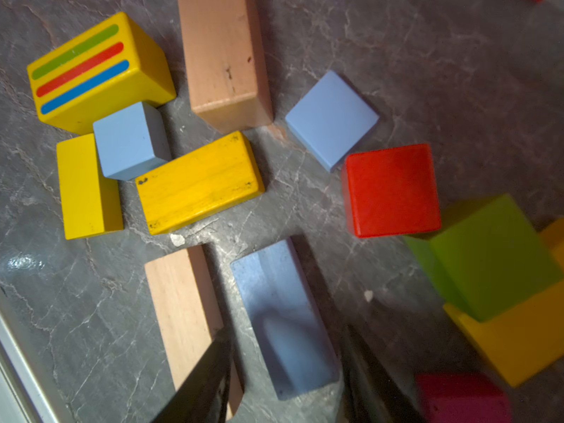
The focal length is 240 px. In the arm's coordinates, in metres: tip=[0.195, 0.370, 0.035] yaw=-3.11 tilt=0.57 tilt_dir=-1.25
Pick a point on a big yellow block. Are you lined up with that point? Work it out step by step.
Big yellow block: at (554, 322)
Going straight down, the gripper lands at: (288, 333)
Offset right in the image ≈ 0.099 m
Offset up in the image ≈ 0.012 m
Image right, in the arm's axes = (cos(yaw), sin(yaw)) = (cos(-3.11), sin(-3.11)) = (-1.000, -0.032)
Image up, in the arm's axes = (-sin(yaw), cos(yaw)) = (0.032, -1.000)
Move = offset right × image right + offset up × image up = 0.099 × (-1.000, -0.032) + 0.012 × (0.032, -1.000) = (-0.099, -0.015) m
Target = tip + move = (0.195, 0.370) + (-0.099, -0.015) = (0.096, 0.355) m
Length of the move = √((-0.099)² + (-0.015)²) = 0.100 m
Lined up (within 0.02 m)? 0.100 ≥ 0.02, so no
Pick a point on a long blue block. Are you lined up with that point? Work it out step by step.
Long blue block: at (272, 289)
Going straight down, the gripper lands at: (288, 333)
Offset right in the image ≈ -0.007 m
Offset up in the image ≈ 0.017 m
Image right, in the arm's axes = (cos(yaw), sin(yaw)) = (cos(-3.11), sin(-3.11)) = (-1.000, -0.032)
Image up, in the arm's axes = (-sin(yaw), cos(yaw)) = (0.032, -1.000)
Move = offset right × image right + offset up × image up = -0.007 × (-1.000, -0.032) + 0.017 × (0.032, -1.000) = (0.008, -0.017) m
Target = tip + move = (0.195, 0.370) + (0.008, -0.017) = (0.203, 0.353) m
Length of the move = √(0.008² + (-0.017)²) = 0.019 m
Lined up (within 0.02 m)? 0.019 < 0.02, so yes
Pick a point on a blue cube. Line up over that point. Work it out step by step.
Blue cube: at (129, 141)
Going straight down, the gripper lands at: (288, 333)
Offset right in the image ≈ -0.081 m
Offset up in the image ≈ 0.084 m
Image right, in the arm's axes = (cos(yaw), sin(yaw)) = (cos(-3.11), sin(-3.11)) = (-1.000, -0.032)
Image up, in the arm's axes = (-sin(yaw), cos(yaw)) = (0.032, -1.000)
Move = offset right × image right + offset up × image up = -0.081 × (-1.000, -0.032) + 0.084 × (0.032, -1.000) = (0.084, -0.081) m
Target = tip + move = (0.195, 0.370) + (0.084, -0.081) = (0.279, 0.289) m
Length of the move = √(0.084² + (-0.081)²) = 0.117 m
Lined up to begin with (within 0.02 m)? 0.117 ≥ 0.02, so no
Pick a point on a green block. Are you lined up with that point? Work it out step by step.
Green block: at (491, 256)
Going straight down, the gripper lands at: (288, 333)
Offset right in the image ≈ 0.070 m
Offset up in the image ≈ 0.035 m
Image right, in the arm's axes = (cos(yaw), sin(yaw)) = (cos(-3.11), sin(-3.11)) = (-1.000, -0.032)
Image up, in the arm's axes = (-sin(yaw), cos(yaw)) = (0.032, -1.000)
Move = offset right × image right + offset up × image up = 0.070 × (-1.000, -0.032) + 0.035 × (0.032, -1.000) = (-0.069, -0.037) m
Target = tip + move = (0.195, 0.370) + (-0.069, -0.037) = (0.126, 0.333) m
Length of the move = √((-0.069)² + (-0.037)²) = 0.078 m
Lined up (within 0.02 m)? 0.078 ≥ 0.02, so no
